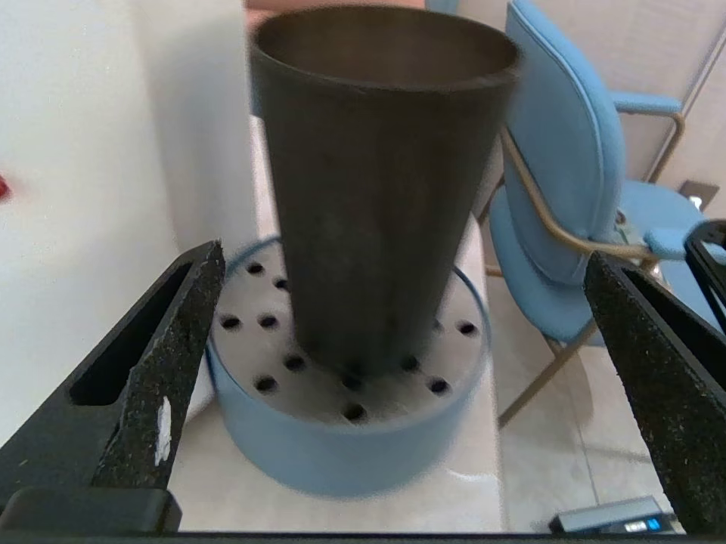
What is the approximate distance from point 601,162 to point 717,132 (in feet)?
2.82

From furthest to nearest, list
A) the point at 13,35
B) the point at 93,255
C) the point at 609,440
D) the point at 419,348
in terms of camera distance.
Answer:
1. the point at 609,440
2. the point at 419,348
3. the point at 93,255
4. the point at 13,35

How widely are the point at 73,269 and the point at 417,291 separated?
0.12 m

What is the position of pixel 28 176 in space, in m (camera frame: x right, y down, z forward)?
(-0.095, -0.027, 0.138)

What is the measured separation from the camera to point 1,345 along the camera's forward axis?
0.16m

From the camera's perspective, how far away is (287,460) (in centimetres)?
20.4

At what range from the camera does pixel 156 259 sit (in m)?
0.18

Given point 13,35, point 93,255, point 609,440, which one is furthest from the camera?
point 609,440

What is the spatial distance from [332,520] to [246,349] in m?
0.08

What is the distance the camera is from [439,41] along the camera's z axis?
0.17 metres

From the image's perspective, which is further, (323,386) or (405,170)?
(323,386)

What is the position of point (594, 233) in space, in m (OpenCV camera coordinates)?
(0.336, -0.055, 0.713)

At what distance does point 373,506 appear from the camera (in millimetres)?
208

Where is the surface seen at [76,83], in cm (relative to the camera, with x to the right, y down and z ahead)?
(-7.9, -5.2, 13.5)

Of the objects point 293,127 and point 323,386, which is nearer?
point 293,127

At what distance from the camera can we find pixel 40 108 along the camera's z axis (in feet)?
0.43

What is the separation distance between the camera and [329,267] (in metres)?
0.17

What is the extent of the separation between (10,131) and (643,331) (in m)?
0.16

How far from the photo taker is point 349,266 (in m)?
0.17

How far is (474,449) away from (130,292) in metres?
0.17

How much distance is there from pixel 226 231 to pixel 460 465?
0.15 meters

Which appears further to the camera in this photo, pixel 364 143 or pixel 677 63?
pixel 677 63

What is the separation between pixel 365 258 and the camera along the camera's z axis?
167 mm
